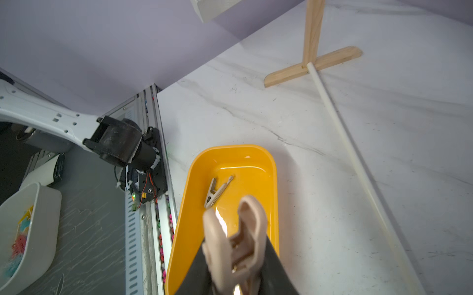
the yellow tray near column 229, row 147 forward offset from the gripper tips along the gripper's pointing direction	22 centimeters.
the beige clothespin near column 238, row 235 in-plane TCP correction	Right: 0 centimeters / up: 1 centimeter.
the yellow tray near column 229, row 147 left-right offset relative to the gripper	Left: 1 centimeter.
